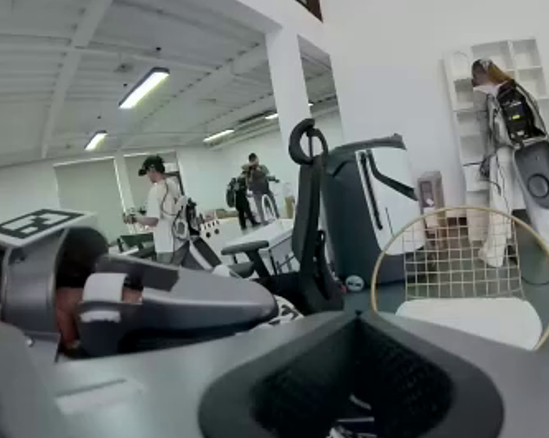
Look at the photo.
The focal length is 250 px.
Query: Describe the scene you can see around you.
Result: You are in a bright, white-walled room with long ceiling lights and several people standing about, some of them wearing backpack-like gear. Nearby are a dark office chair and a white-seated chair with a gold wire back, with a large grey and white case-like object behind them. Dark grey parts of a gripper fill the bottom of the view.
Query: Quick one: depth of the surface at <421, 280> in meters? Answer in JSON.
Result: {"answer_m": 1.56}
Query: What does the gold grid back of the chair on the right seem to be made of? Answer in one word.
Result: Metal
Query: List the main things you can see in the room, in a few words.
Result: People, chairs, ceiling lights, white shelves, a pillar
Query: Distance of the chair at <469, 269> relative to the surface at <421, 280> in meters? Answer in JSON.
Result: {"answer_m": 0.39}
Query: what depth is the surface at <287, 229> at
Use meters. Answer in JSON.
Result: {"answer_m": 2.00}
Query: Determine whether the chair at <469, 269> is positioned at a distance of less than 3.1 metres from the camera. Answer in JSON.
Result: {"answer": true}
